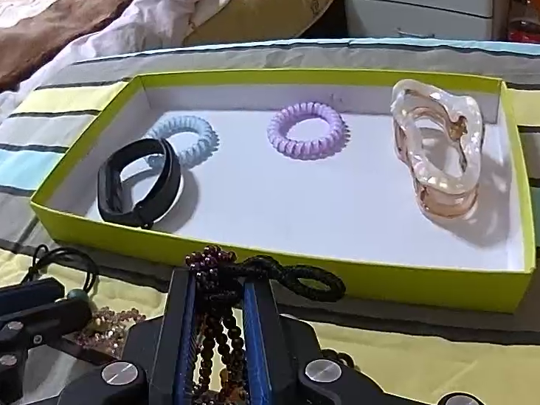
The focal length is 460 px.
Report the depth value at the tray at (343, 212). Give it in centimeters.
24.2 centimeters
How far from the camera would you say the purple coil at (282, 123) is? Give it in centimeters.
30.6 centimeters
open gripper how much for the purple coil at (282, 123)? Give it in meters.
0.053 meters
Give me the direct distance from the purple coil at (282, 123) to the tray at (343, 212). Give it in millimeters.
87 millimeters
